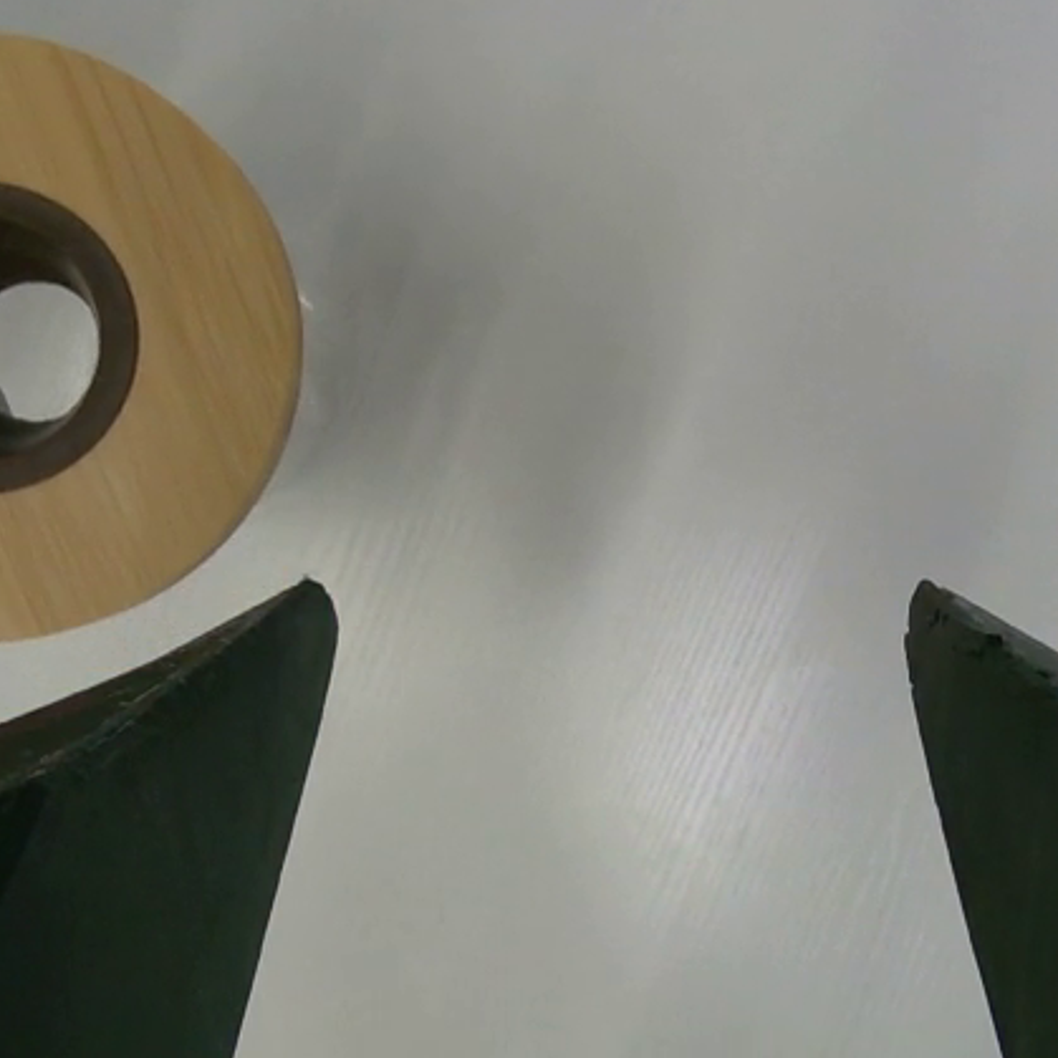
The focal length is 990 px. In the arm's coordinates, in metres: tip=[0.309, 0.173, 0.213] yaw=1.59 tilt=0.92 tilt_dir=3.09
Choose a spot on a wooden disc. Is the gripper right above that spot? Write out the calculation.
Wooden disc: at (3, 160)
Going straight down, the gripper lands at: (578, 553)
Error right in the picture: about -0.117 m
Error up in the picture: about 0.082 m
Picture right, in the arm's axes = (cos(yaw), sin(yaw)) = (cos(1.59), sin(1.59)) = (-0.019, 1.000)
Picture up, in the arm's axes = (-sin(yaw), cos(yaw)) = (-1.000, -0.019)
Move = error right * picture right + error up * picture up = -0.117 * (-0.019, 1.000) + 0.082 * (-1.000, -0.019) = (-0.080, -0.119) m
Target = tip + move = (0.309, 0.173) + (-0.080, -0.119) = (0.229, 0.054) m
Length of the move = sqrt((-0.080)^2 + (-0.119)^2) = 0.143 m
Lined up (within 0.02 m)? 0.143 >= 0.02, so no
